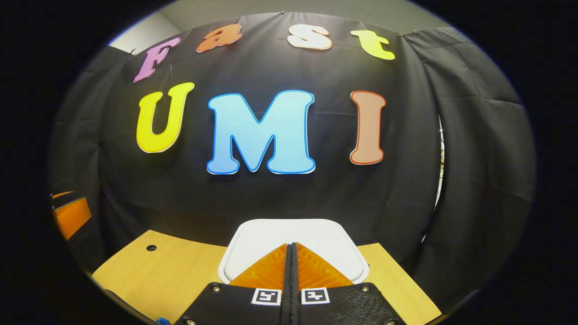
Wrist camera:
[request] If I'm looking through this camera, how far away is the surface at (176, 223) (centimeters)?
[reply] Estimated at 50.9 centimeters.
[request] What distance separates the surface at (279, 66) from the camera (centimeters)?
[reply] Depth: 47.0 centimeters.
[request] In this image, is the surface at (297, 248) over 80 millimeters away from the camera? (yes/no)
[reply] Yes
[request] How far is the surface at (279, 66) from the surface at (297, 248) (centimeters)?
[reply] They're about 57.8 centimeters apart.
